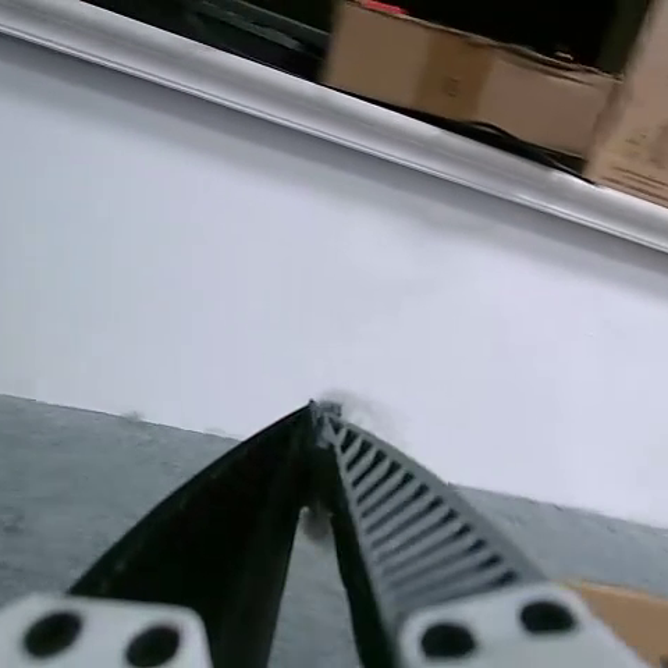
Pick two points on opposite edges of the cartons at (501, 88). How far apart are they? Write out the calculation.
True span ≈ 19.3 cm
Edges: (335, 39), (596, 117)
Span in pixels = √((596 − 335)² + (117 − 39)²) = 272 px
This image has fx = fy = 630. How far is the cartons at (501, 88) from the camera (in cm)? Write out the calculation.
Distance = focal length × true span ÷ span in pixels = 630 × 19.3 ÷ 272 = 44.7 cm
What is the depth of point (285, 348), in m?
0.47
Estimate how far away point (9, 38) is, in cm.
37.6
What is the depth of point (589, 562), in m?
0.47
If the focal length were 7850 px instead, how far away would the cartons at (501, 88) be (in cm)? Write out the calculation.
Distance = focal length × true span ÷ span in pixels = 7850 × 19.3 ÷ 272 = 557.0 cm
